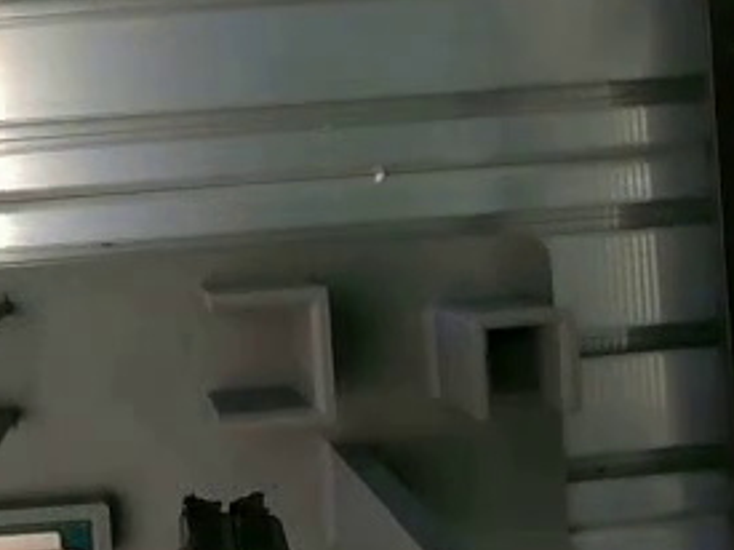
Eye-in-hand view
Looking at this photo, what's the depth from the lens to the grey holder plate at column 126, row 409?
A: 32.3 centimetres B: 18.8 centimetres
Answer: A: 32.3 centimetres
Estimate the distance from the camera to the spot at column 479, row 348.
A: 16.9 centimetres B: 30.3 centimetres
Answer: B: 30.3 centimetres
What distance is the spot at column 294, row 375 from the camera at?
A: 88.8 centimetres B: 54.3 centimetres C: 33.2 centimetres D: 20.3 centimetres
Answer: C: 33.2 centimetres
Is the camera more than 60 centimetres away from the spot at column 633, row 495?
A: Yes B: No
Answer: B: No
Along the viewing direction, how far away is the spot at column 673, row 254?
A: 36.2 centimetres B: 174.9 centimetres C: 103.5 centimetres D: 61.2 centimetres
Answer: A: 36.2 centimetres
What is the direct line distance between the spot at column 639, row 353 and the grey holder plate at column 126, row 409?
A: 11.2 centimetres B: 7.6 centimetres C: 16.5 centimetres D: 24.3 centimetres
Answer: C: 16.5 centimetres
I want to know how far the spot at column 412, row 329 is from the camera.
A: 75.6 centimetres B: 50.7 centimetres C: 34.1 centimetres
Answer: C: 34.1 centimetres
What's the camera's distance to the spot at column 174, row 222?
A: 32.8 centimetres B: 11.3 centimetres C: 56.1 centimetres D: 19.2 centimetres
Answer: A: 32.8 centimetres
